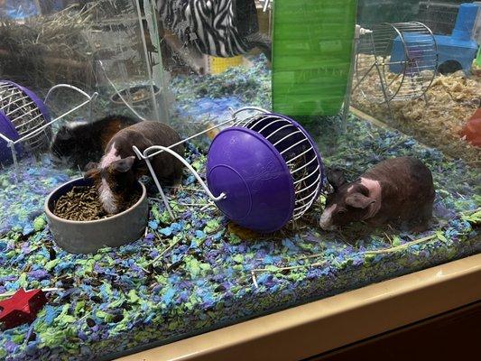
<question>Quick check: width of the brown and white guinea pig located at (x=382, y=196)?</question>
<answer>Somewhere near 3.6 in.</answer>
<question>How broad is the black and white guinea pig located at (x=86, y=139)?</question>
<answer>Around 3.3 in across.</answer>
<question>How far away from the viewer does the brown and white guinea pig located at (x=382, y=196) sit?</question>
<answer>Close to 33.8 in.</answer>
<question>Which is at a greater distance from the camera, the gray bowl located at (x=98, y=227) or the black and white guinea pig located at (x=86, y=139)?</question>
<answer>It would be the black and white guinea pig.</answer>
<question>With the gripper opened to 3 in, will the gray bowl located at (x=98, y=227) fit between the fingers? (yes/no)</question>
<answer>No.</answer>
